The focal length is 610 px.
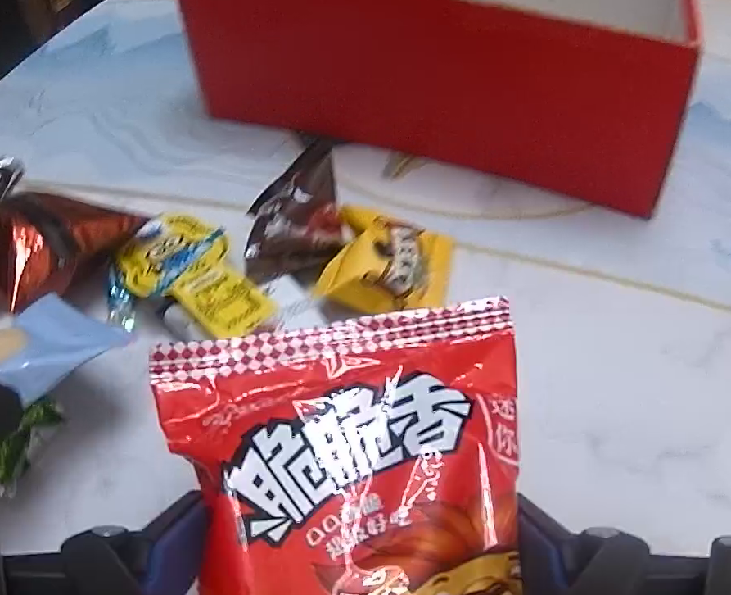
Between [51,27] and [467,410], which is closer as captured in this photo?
[467,410]

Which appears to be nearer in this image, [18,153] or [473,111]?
[473,111]

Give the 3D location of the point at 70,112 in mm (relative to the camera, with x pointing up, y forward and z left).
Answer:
(146, 415, 224)

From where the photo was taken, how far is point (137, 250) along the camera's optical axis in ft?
0.92

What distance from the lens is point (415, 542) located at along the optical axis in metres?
0.12

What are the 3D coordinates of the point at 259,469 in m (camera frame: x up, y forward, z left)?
(-0.037, 0.126, 0.023)

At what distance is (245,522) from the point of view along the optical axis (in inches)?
4.71

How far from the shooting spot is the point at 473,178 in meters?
0.33

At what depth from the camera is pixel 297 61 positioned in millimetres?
311

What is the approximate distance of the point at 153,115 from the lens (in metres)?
0.40

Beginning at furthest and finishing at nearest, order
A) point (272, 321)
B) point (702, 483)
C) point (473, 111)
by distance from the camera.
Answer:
point (473, 111), point (272, 321), point (702, 483)

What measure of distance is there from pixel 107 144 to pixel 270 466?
32.7cm

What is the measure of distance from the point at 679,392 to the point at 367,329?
161mm

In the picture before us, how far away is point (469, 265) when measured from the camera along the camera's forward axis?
0.933ft

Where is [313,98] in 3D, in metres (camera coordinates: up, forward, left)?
(0.112, 0.329, 0.028)

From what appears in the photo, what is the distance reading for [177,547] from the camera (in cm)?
10.8

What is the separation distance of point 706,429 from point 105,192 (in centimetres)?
34.5

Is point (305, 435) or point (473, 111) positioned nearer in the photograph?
point (305, 435)

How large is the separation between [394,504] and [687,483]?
15.1 centimetres

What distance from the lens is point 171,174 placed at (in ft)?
1.14

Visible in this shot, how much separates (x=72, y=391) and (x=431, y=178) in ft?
0.70

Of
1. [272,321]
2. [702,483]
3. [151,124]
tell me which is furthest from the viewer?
[151,124]

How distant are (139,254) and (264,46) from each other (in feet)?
0.43
